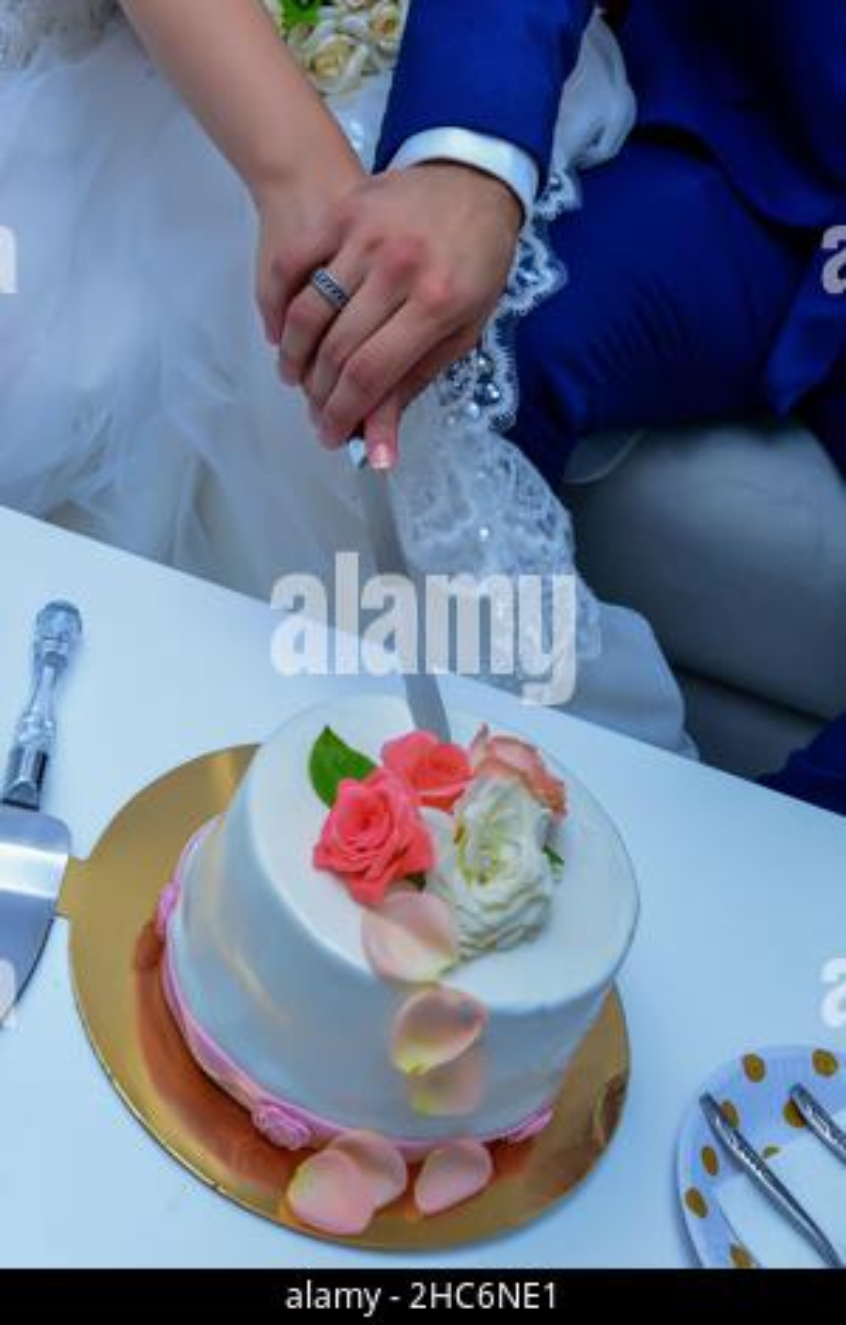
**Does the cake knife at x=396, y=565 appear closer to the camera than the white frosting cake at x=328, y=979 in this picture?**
No.

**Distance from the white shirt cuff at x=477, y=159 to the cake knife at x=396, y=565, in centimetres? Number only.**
25

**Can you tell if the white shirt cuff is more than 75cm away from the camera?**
Yes.

